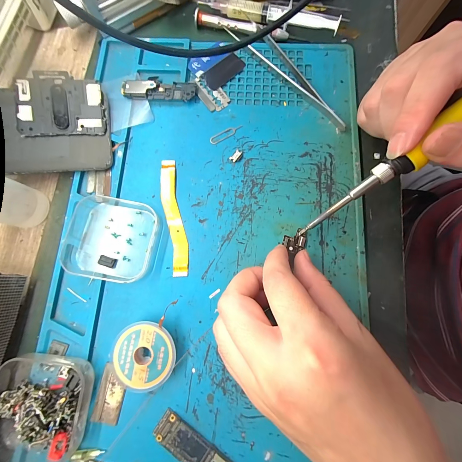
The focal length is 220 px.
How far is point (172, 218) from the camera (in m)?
0.18
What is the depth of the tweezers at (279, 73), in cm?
20.6
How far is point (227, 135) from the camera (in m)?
0.20
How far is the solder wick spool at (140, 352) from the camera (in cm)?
16.0
